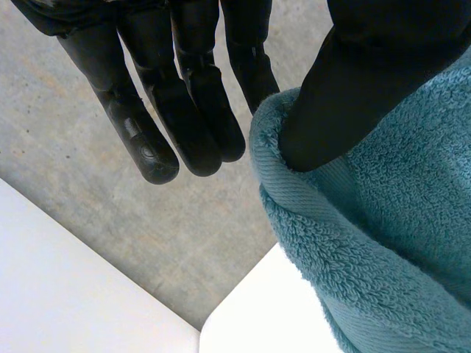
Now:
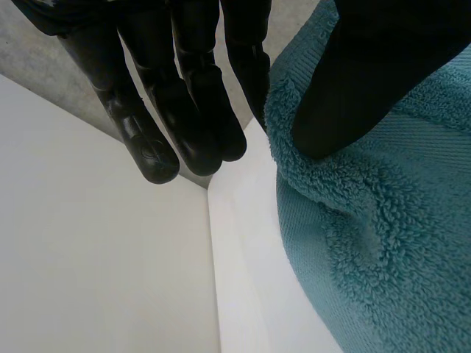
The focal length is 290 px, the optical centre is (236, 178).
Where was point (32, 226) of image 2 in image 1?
out of view
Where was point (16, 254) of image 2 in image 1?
out of view
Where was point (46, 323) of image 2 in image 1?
out of view
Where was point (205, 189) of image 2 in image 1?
[198, 331]
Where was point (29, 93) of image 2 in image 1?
[70, 236]
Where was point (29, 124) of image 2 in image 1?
[65, 271]
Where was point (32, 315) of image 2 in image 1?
out of view
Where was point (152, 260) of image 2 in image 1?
out of view
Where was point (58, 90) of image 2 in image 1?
[93, 233]
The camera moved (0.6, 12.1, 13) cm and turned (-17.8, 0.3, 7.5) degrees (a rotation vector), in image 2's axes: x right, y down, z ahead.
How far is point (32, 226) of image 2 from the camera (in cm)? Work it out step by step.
Match in image 1: out of view, so can't triangulate
Depth ≈ 29.4 cm
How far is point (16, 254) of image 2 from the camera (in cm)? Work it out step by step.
Match in image 1: out of view, so can't triangulate
Depth ≈ 26.3 cm
